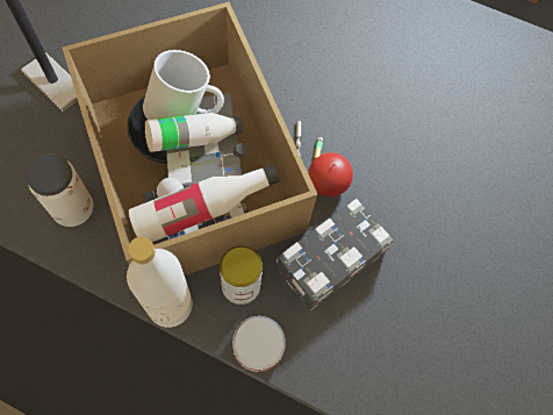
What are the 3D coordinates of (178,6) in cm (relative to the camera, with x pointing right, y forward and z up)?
(-21.1, 121.3, 43.2)

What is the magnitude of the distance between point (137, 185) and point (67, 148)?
0.158 meters

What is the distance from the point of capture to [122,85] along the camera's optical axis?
1090 millimetres

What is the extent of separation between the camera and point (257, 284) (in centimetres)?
89.8

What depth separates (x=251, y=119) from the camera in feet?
3.648

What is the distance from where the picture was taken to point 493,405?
936mm

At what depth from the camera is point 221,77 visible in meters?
1.145

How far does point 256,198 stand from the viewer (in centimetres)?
104.8

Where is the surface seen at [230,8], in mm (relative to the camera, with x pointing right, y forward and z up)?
(-82, 1003, 352)

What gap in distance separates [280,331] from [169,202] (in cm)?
27.6

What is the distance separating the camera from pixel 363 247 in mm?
958

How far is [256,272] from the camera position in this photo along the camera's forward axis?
0.871m

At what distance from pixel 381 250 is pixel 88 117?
52.6 cm

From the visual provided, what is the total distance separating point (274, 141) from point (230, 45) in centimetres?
22.7

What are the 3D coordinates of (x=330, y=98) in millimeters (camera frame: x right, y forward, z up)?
(108, 1144, 219)

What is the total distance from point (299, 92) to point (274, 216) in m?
0.356

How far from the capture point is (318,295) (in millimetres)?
922
